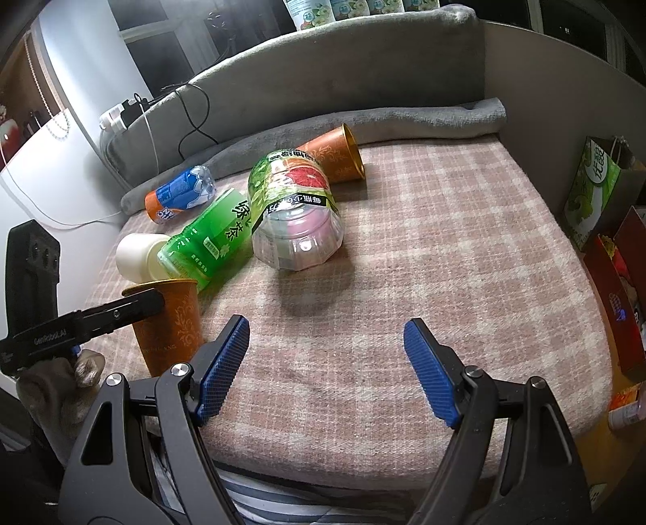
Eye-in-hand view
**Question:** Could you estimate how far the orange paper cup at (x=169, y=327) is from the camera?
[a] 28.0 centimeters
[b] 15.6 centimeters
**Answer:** b

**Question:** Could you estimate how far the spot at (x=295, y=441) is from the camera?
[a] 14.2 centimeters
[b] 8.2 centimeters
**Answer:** a

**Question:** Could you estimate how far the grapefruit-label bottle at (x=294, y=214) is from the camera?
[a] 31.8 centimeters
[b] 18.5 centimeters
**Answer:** b

